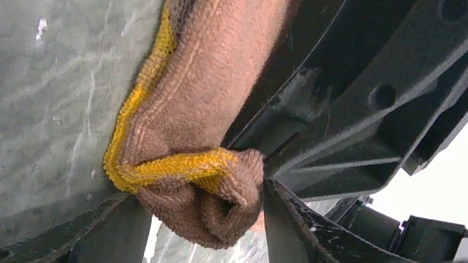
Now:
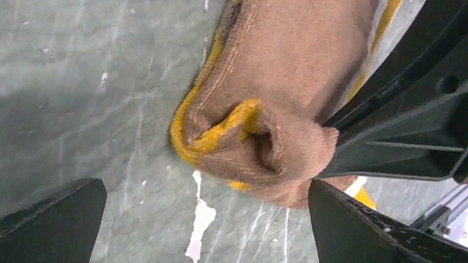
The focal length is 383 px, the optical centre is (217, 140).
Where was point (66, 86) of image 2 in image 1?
out of view
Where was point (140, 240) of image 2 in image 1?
hidden
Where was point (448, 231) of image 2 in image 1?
[370, 202]
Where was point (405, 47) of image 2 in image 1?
moved
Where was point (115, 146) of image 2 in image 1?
[55, 127]
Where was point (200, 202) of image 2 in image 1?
hidden
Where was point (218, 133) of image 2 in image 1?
moved
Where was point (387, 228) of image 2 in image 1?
on the gripper
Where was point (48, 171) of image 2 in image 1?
out of view
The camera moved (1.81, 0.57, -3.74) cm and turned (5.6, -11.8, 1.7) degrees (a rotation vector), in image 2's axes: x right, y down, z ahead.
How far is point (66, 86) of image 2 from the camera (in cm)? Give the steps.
Match in image 1: out of view, so can't triangulate
Depth ≈ 13.3 cm
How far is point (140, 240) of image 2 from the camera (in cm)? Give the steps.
Match in image 1: hidden, so can't triangulate
Depth ≈ 17.7 cm
